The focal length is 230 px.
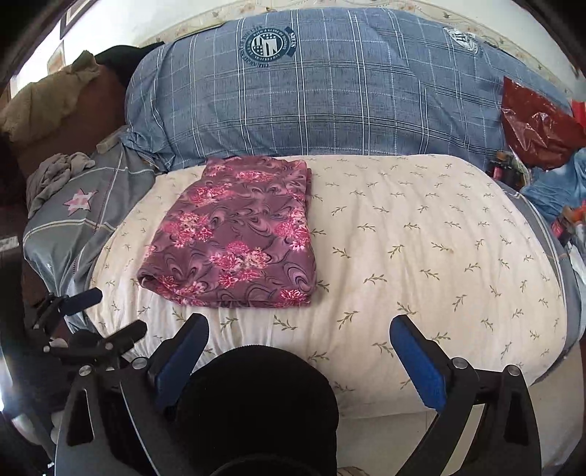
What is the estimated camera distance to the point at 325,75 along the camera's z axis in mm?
422

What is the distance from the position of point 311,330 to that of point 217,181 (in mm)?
267

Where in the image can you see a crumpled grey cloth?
(55, 172)

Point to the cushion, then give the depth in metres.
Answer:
[421, 238], 0.276 metres

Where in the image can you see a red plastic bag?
[535, 125]

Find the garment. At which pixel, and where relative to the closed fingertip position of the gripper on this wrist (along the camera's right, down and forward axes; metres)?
(238, 234), offset (-0.067, -0.053, 0.124)

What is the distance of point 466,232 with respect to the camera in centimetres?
27.4

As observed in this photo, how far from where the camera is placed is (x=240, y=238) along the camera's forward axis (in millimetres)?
250

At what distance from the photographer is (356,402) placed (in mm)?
179

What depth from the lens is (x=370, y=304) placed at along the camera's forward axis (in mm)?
219

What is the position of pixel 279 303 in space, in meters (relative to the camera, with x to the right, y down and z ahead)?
(-0.016, 0.055, 0.222)

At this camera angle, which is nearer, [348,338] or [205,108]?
[348,338]

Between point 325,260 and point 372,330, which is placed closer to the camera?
point 372,330

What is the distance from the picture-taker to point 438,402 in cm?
5.2

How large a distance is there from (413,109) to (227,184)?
460 mm

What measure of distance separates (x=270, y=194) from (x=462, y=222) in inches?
11.91

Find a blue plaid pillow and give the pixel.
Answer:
(330, 92)

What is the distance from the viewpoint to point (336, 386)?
185mm

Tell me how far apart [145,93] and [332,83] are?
0.544 metres

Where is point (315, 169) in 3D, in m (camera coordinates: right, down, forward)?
(0.036, -0.150, 0.408)

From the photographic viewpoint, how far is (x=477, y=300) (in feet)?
0.674

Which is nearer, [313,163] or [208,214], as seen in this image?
[208,214]
